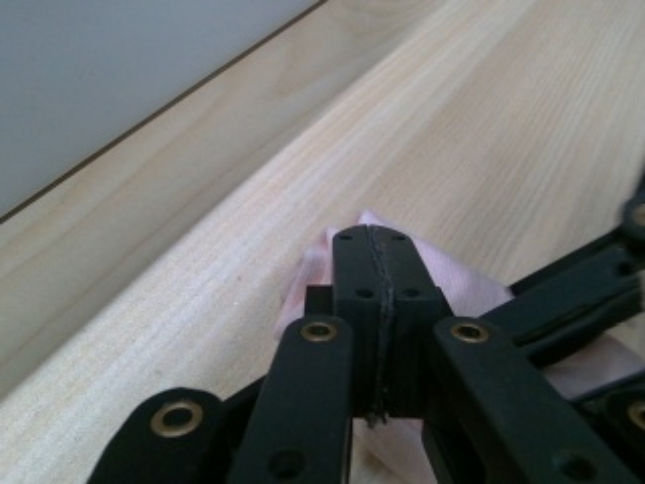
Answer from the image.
Input: How distant is the point at (430, 119) from the point at (180, 313)? I need it in cm. Round it. Number only.
Output: 12
Input: please estimate depth for the point at (430, 119)
I need it in cm. Round it. Number only.
Output: 18
Input: I'm wondering how far the point at (21, 448) is from the point at (410, 295). I need it in cm. Round it. Number only.
Output: 10
Input: Give an estimate of the distance between the point at (232, 196) and the point at (259, 287). I need it in cm. Round it. Number only.
Output: 3
Input: Let me know the depth of the point at (259, 287). I need it in cm. Round it. Number only.
Output: 13
Input: How far is the point at (210, 107) from where the picture was taken? I need it in cm. Round it. Number only.
Output: 16
